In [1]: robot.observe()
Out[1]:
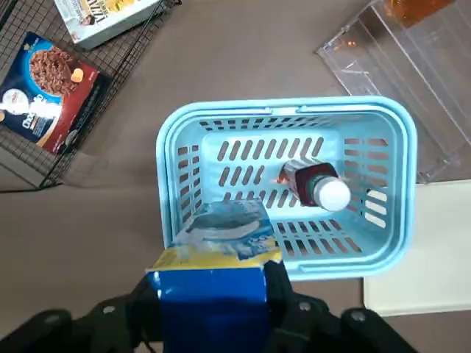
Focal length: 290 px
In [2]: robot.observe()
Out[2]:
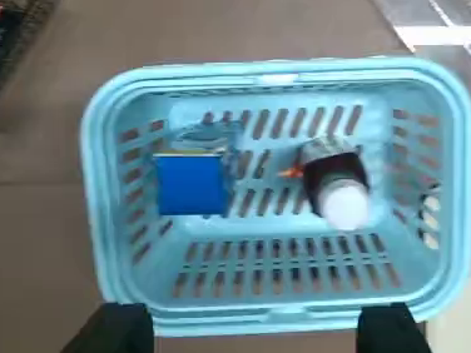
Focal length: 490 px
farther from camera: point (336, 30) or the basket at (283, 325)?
Point (336, 30) is further.
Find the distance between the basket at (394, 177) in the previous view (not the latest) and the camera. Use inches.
It's roughly 14.7 inches from the lens.
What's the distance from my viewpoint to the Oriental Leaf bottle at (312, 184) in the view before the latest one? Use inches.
14.2 inches.
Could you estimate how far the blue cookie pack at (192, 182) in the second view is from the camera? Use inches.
Roughly 16.1 inches from the viewpoint.
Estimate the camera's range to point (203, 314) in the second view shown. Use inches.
That's 17.4 inches.
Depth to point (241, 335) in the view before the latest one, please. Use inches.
I'd say 4.6 inches.
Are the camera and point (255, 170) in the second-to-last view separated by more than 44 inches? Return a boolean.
False
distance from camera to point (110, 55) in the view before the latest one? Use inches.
Approximately 19.5 inches.
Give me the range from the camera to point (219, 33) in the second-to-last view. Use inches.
I'd estimate 19.5 inches.
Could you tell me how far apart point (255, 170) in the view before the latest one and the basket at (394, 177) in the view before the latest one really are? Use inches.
Approximately 9.2 inches.
